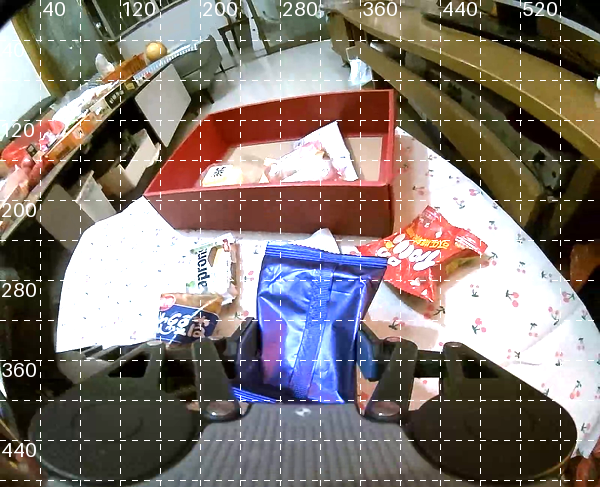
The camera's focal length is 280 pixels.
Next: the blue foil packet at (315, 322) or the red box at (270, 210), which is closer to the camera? the blue foil packet
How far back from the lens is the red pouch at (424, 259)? approximately 21.3 centimetres
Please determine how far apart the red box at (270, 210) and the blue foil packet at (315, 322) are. approximately 16.4 centimetres
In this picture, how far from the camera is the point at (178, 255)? approximately 32.3 centimetres
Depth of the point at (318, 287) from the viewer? approximately 13.9 centimetres
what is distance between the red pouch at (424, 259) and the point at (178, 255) approximately 27.4 centimetres
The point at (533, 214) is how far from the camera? approximately 20.4 centimetres
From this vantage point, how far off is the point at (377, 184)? approximately 21.1 centimetres
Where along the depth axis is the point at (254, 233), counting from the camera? approximately 31.0 centimetres
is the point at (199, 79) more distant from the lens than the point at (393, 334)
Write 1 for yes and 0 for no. 1
